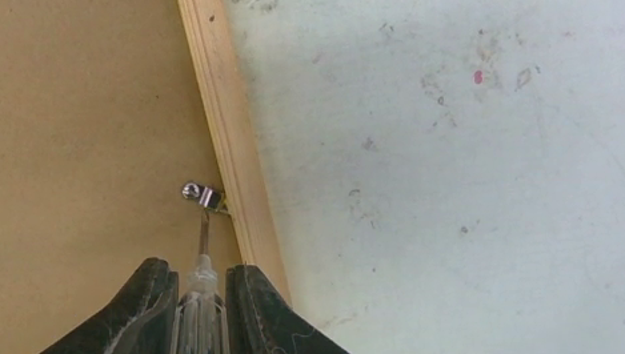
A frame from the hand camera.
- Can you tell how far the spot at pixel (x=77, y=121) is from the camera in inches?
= 8.1
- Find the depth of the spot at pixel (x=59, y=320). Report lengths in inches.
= 8.6
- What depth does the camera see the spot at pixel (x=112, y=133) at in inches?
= 8.3
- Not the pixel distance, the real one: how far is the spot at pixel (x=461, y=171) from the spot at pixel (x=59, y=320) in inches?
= 7.1
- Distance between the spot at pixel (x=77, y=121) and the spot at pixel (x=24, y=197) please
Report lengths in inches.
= 1.4
